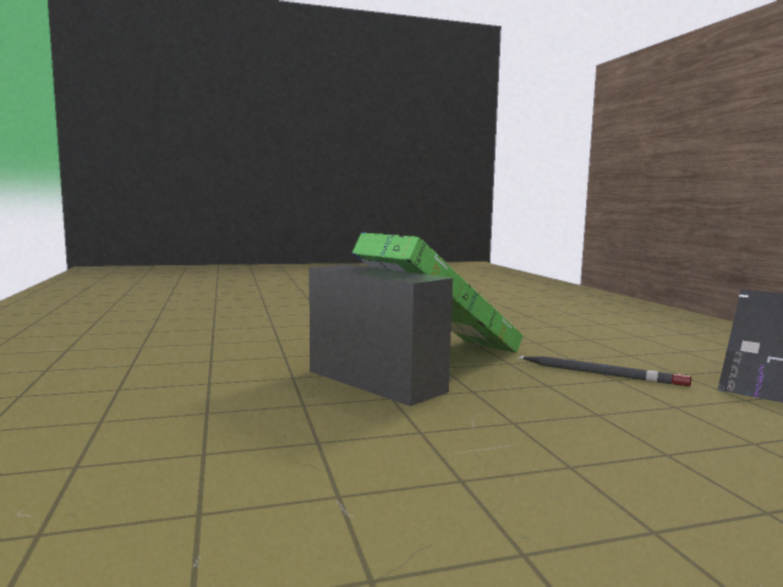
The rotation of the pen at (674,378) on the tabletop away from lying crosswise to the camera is 27°.
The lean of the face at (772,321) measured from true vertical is 40°.
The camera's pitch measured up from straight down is 81°.
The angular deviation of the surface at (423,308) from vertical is 0°.
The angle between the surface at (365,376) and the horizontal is 90°.
